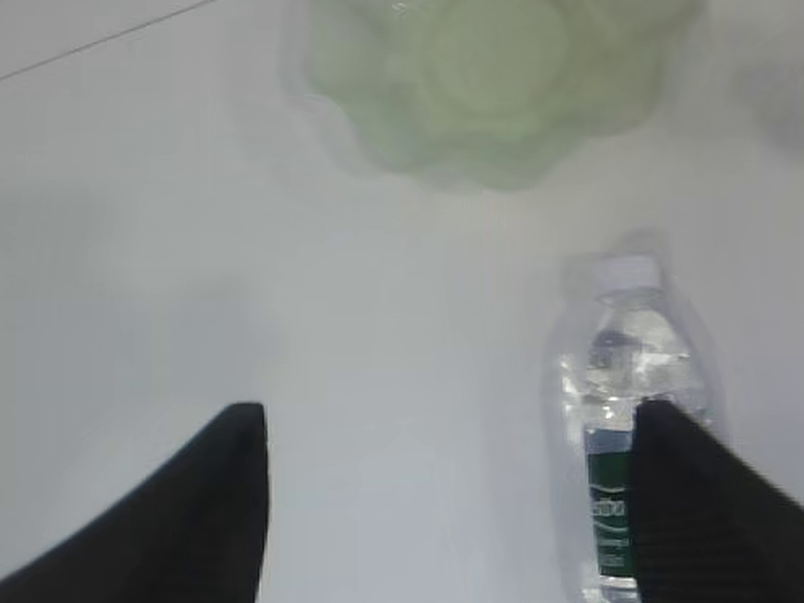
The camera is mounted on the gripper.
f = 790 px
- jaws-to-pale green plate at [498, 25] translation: Right 0.036 m, up 0.025 m, forward 0.406 m.
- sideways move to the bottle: Right 0.107 m.
